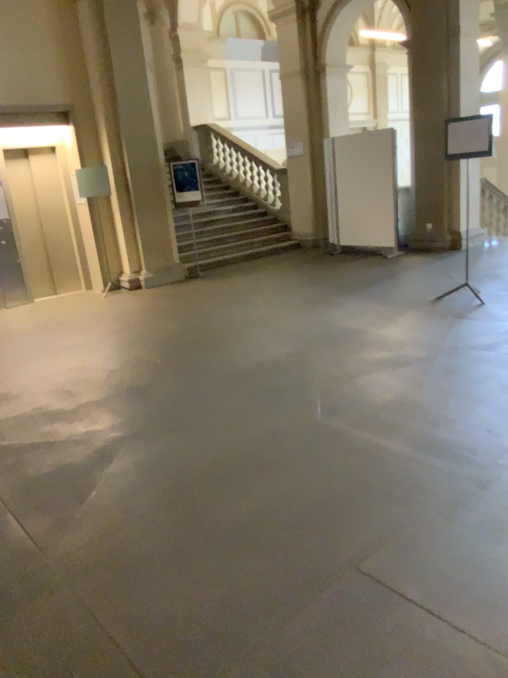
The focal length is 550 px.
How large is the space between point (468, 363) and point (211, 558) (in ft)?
8.49

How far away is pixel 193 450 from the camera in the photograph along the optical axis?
324cm

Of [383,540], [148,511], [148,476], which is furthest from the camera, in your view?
[148,476]

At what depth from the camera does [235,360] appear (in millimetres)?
4703

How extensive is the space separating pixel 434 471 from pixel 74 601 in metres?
1.75

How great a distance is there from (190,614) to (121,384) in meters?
2.65

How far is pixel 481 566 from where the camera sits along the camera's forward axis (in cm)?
211

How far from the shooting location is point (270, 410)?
144 inches

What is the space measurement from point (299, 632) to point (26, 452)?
2.22 metres

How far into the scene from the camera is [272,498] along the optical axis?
2693 mm

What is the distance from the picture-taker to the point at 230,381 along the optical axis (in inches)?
167

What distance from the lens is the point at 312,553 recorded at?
2.28m

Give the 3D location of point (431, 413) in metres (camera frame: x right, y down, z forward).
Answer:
(1.09, 0.50, 3.38)

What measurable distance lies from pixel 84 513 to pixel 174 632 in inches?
38.3

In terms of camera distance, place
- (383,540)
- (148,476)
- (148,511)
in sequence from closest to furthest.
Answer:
(383,540) → (148,511) → (148,476)

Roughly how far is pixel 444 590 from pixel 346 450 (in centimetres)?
112

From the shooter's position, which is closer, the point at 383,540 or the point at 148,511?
the point at 383,540

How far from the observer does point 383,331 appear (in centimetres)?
499

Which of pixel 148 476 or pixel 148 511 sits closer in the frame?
pixel 148 511

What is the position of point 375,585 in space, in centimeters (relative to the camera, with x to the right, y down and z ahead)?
(46, 94, 206)

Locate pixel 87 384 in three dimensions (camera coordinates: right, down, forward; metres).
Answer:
(-1.36, 0.43, 4.55)

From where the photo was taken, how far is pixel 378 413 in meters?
3.46
